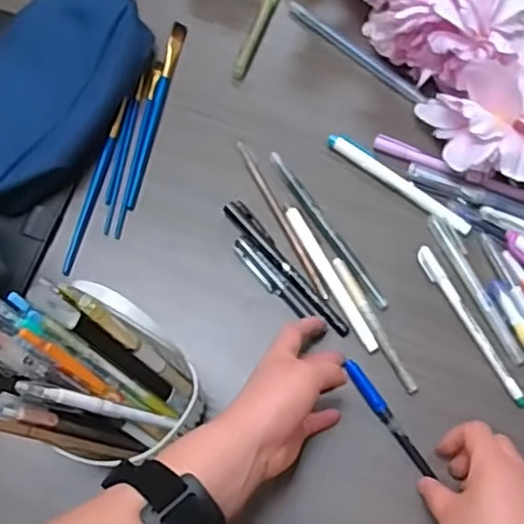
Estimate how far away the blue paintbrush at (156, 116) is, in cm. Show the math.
Edge pixels: (180, 23), (124, 211)
True span parallel to the image plane ≈ 16.8 cm
Span in pixels = sqrt((180 - 124)^2 + (211 - 23)^2) = 196 px
Focal length ≈ 660 px
Depth = focal length * true span / span in pixels = 660 * 16.8 / 196 = 56.6 cm
